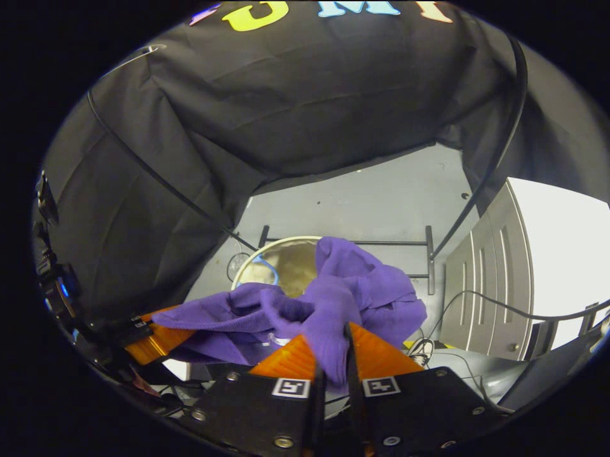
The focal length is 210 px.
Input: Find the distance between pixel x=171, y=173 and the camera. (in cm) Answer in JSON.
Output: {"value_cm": 96.4}
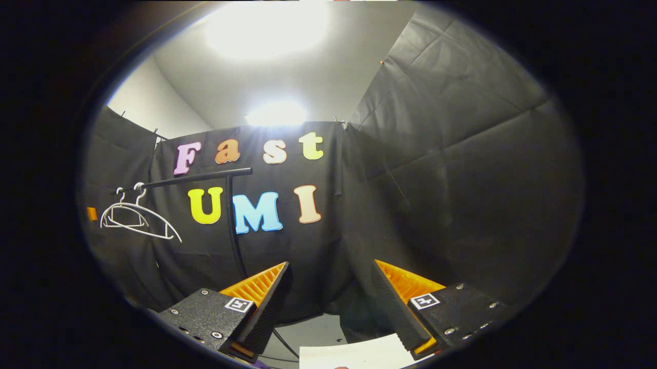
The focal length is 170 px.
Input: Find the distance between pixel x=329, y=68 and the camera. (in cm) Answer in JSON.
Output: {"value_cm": 176.5}
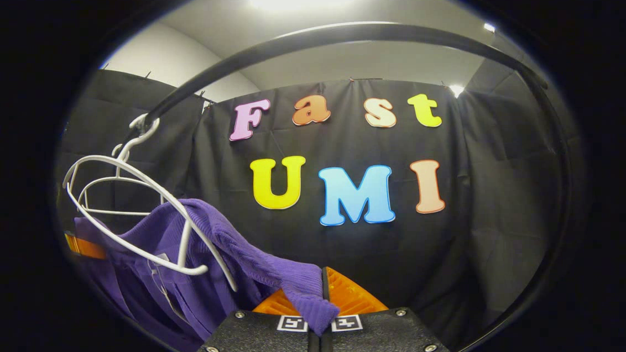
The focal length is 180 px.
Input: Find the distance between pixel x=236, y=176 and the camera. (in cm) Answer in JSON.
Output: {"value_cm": 112.5}
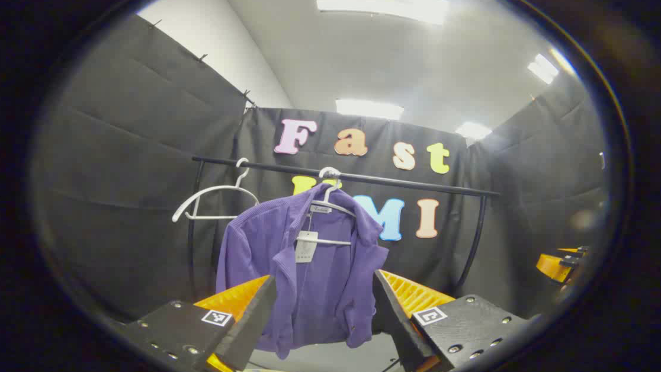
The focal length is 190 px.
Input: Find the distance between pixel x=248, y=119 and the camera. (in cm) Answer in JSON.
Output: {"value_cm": 140.0}
